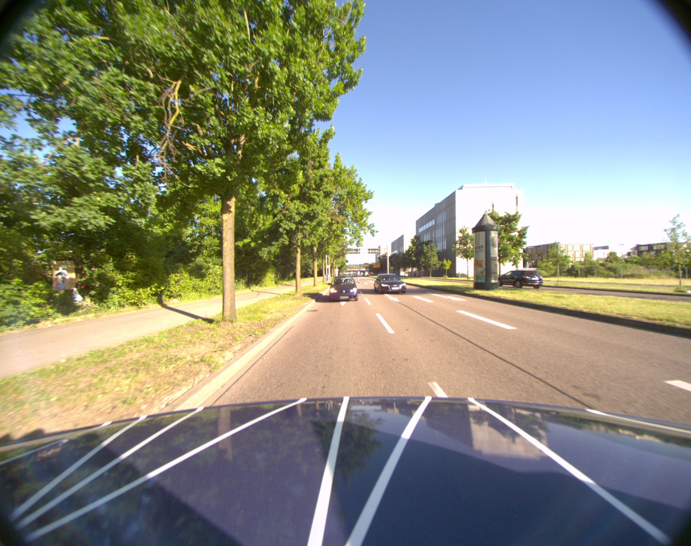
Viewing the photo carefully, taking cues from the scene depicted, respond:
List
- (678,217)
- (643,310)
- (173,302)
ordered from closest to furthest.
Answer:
(643,310), (173,302), (678,217)

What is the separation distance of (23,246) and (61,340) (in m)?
2.74

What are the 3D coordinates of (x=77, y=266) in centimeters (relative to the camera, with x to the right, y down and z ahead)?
(-845, -29, 760)

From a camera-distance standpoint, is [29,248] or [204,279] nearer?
[29,248]

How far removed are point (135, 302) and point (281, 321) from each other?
5.80 metres

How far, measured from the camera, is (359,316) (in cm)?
976

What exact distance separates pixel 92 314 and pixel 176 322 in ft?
9.09

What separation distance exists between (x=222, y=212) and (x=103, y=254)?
17.0ft

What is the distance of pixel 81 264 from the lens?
7889 millimetres

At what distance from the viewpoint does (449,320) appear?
8.29m

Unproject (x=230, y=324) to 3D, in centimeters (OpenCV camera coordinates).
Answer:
(-320, 132, 664)

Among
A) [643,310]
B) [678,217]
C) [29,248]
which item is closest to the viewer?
[29,248]

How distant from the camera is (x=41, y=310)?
683cm

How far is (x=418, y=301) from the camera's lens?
13.5m

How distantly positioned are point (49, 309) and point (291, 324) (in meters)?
6.88

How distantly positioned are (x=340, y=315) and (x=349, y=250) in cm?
3586

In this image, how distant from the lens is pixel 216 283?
1526 cm

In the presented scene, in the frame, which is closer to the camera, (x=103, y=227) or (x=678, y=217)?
(x=103, y=227)

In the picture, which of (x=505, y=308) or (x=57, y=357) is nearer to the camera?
(x=57, y=357)

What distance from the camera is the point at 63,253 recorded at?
6.97m

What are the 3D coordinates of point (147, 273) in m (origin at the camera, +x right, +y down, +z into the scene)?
(-7.81, -0.09, 9.50)

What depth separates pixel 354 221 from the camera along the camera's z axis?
24.9m

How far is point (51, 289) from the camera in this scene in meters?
6.97
